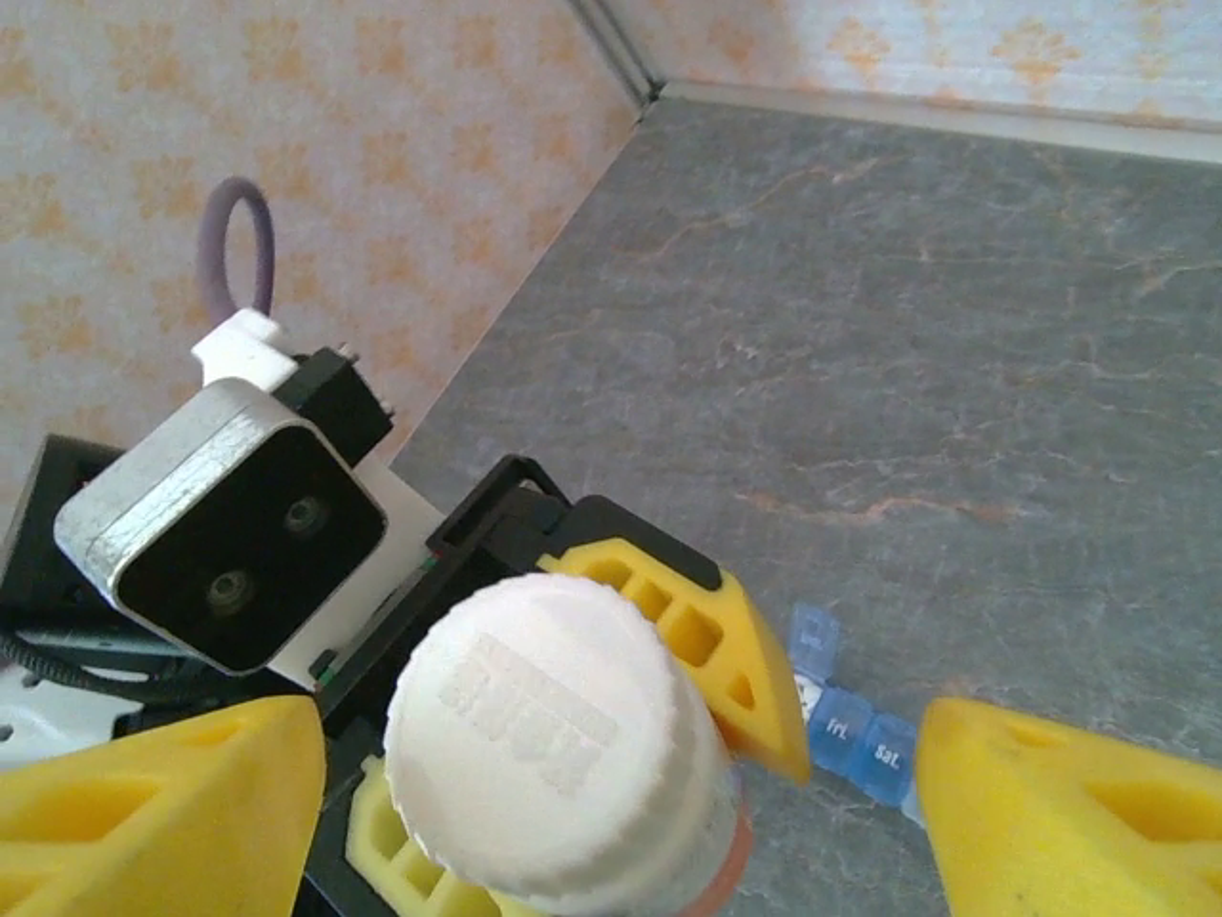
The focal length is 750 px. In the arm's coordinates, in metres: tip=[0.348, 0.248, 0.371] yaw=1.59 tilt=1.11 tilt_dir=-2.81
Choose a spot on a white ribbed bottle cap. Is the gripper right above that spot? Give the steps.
White ribbed bottle cap: at (548, 740)
Going straight down, the gripper lands at: (630, 736)
Gap right in the picture: about -0.009 m
Gap up in the picture: about -0.001 m
Picture right, in the arm's axes = (cos(yaw), sin(yaw)) = (cos(1.59), sin(1.59)) = (-0.019, 1.000)
Picture up, in the arm's axes = (-sin(yaw), cos(yaw)) = (-1.000, -0.019)
Move = gap right * picture right + gap up * picture up = -0.009 * (-0.019, 1.000) + (-0.001) * (-1.000, -0.019) = (0.001, -0.009) m
Target = tip + move = (0.348, 0.248) + (0.001, -0.009) = (0.349, 0.239) m
Length of the move = sqrt(0.001^2 + (-0.009)^2) = 0.009 m
Lined up (within 0.02 m)? 0.009 < 0.02, so yes
